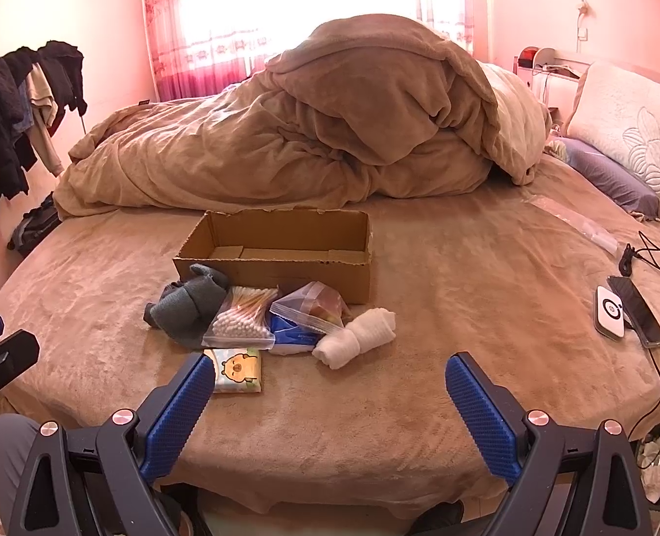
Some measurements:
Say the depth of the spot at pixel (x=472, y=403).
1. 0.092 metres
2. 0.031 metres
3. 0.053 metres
1
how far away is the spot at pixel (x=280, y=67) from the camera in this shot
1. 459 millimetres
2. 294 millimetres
1
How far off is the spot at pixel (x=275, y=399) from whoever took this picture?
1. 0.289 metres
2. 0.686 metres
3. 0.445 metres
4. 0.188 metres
1
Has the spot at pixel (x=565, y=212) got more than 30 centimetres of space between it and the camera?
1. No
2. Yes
2
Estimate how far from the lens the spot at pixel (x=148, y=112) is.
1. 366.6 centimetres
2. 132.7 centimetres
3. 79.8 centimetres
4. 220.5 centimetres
3
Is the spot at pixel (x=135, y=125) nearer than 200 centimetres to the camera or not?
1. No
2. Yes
2
